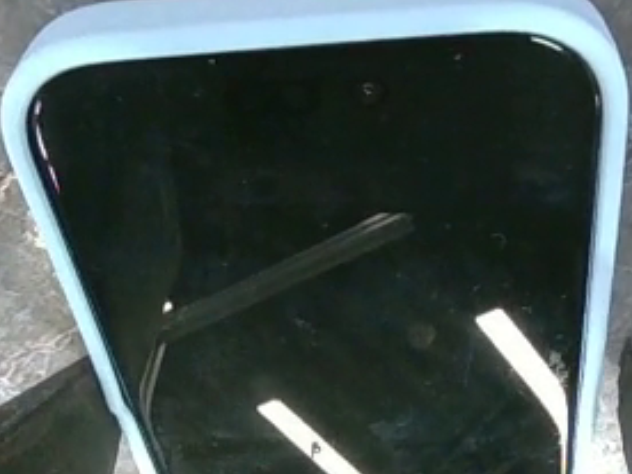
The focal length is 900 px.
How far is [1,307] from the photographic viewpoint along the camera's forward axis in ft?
0.475

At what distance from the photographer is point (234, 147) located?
11.3cm

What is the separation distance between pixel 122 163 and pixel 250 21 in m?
0.026

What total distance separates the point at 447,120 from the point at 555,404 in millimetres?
55

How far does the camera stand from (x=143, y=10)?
0.108 metres

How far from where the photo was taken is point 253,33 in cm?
10.3

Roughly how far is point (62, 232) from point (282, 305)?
3.2 cm

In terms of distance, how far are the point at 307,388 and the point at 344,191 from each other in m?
0.038

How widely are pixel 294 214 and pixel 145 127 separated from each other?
0.072 feet

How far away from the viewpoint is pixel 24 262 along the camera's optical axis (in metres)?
0.139

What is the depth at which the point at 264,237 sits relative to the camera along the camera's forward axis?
12.1 cm

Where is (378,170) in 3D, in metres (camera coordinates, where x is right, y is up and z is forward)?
(0.008, 0.008, 0.113)

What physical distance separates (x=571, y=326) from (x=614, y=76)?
4.1cm

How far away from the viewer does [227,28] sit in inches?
4.05

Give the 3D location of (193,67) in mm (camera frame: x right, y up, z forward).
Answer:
(-14, 20, 106)

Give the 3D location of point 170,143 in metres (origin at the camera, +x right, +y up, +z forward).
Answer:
(-0.018, 0.012, 0.113)

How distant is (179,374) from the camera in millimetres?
139

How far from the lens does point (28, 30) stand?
11.4 cm
